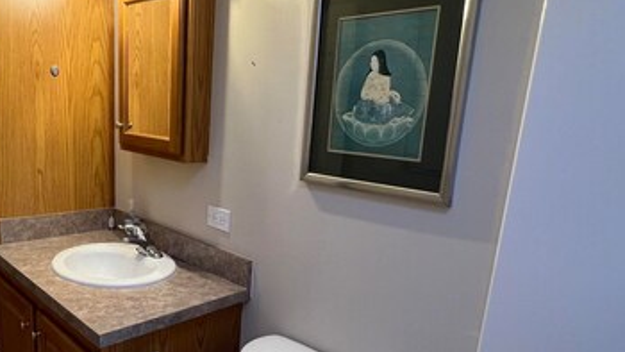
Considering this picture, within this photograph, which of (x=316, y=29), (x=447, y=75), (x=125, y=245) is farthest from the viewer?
(x=125, y=245)

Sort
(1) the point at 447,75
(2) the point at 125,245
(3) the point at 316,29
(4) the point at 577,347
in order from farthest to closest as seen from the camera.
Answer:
(2) the point at 125,245
(3) the point at 316,29
(1) the point at 447,75
(4) the point at 577,347

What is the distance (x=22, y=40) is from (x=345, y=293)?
1583 mm

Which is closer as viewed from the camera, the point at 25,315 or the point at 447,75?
the point at 447,75

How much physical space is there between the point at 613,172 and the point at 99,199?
199cm

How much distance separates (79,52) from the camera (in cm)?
189

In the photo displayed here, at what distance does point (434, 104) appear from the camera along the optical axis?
1.12 meters

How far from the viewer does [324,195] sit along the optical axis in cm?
134

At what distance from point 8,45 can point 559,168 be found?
1.89 m

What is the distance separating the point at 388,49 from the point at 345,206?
0.42 m

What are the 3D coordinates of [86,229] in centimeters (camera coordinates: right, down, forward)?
(-109, 26, 203)

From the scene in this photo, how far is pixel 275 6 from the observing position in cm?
143

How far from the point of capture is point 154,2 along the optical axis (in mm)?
1657

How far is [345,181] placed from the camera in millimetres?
1268

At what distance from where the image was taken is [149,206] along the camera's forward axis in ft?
6.38

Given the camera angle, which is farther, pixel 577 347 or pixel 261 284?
pixel 261 284

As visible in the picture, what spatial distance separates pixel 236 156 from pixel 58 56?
3.09 ft

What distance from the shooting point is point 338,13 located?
1282 millimetres

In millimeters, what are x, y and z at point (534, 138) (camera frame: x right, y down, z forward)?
(361, -57, 810)

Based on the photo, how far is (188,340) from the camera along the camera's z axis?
1381mm

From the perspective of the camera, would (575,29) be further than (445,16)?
No

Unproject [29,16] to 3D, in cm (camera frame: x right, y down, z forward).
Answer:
(-113, -63, 174)

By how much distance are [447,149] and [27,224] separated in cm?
172
